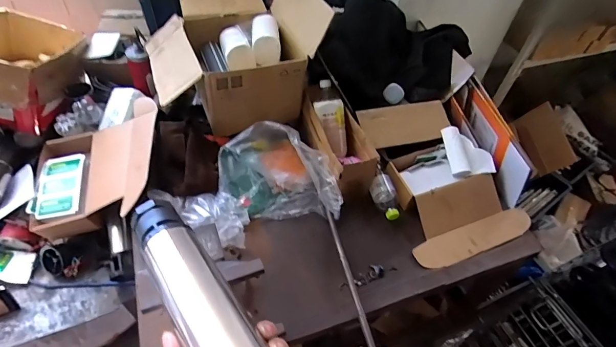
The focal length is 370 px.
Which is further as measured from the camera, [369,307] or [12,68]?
[12,68]

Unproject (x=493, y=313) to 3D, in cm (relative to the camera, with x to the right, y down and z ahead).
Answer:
(59.1, 44.6, 116.0)

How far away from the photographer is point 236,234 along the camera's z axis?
0.850 metres

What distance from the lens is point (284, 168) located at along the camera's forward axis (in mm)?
938

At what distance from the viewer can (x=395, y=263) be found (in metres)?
0.887

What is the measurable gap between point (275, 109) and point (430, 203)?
473 millimetres

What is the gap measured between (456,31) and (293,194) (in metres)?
0.783

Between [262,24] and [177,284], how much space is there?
2.867ft

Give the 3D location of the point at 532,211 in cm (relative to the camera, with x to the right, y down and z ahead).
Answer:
(124.2, 21.1, 201.8)

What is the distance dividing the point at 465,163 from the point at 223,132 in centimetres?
67.4

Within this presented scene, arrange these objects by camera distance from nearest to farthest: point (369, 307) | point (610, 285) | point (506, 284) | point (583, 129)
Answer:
1. point (369, 307)
2. point (610, 285)
3. point (506, 284)
4. point (583, 129)

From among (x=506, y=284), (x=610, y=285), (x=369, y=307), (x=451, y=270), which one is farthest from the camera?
(x=506, y=284)

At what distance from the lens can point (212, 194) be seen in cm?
89.6

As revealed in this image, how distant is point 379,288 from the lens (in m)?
0.828

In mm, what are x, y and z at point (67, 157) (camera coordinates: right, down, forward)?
(-639, -43, 972)

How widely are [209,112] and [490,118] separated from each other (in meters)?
0.787

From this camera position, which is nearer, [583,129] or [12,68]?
[12,68]

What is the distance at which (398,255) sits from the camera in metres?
0.907

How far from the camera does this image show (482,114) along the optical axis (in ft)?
3.644

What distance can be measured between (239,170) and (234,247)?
19.8cm

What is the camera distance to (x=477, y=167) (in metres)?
1.017

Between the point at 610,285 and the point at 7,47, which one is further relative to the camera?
the point at 7,47

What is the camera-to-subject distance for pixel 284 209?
0.943 meters
